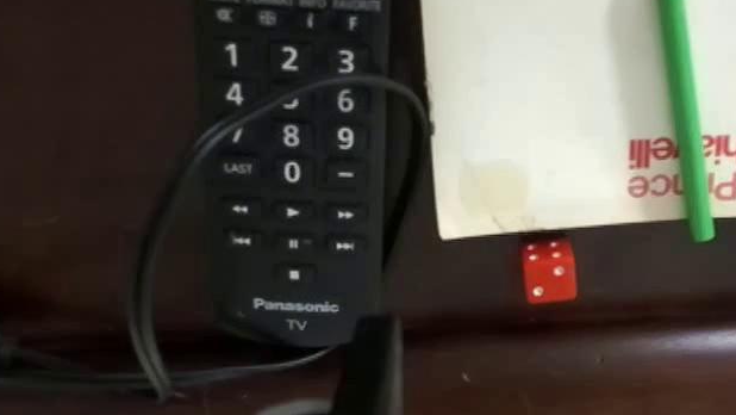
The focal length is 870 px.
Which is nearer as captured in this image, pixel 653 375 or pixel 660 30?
pixel 660 30

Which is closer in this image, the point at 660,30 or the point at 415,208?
the point at 660,30

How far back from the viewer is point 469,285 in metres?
0.283

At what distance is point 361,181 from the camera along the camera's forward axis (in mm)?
246

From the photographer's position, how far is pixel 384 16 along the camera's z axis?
23.0 cm

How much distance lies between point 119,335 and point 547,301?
144 mm

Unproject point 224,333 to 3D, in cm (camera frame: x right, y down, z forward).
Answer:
(-4.7, 4.2, 29.5)

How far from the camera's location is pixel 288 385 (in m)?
0.283

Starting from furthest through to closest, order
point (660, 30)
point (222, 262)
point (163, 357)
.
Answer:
point (163, 357) > point (222, 262) > point (660, 30)

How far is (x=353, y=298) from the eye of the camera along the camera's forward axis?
262 millimetres

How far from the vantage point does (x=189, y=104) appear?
272 mm

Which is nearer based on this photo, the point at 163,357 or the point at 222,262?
the point at 222,262

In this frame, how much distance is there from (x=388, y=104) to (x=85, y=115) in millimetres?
95

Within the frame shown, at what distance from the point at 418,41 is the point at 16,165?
0.133 meters

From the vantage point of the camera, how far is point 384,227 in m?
0.276

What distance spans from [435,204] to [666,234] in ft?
0.245

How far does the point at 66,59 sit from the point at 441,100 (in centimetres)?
11.1

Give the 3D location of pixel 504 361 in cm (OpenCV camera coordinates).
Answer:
(4.5, 5.1, 28.2)

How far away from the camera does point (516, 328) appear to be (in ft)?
0.942

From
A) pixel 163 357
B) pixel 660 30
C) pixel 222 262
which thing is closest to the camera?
pixel 660 30

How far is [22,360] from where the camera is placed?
29.2 centimetres

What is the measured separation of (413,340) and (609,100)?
0.332ft

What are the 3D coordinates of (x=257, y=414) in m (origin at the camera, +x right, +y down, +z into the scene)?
(-0.035, 0.066, 0.282)
